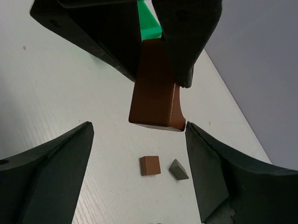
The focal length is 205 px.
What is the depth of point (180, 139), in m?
0.42
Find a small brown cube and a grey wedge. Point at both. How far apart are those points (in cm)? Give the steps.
Small brown cube: at (149, 165), depth ≈ 33.4 cm
Grey wedge: at (178, 169), depth ≈ 35.9 cm
Difference across the image ≈ 5.3 cm
Depth difference = 35.9 − 33.4 = 2.5 cm
Distance = √(difference across the image² + depth difference²) = √(5.3² + 2.5²) = 5.9 cm
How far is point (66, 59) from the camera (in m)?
0.34
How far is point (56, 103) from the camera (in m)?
0.30
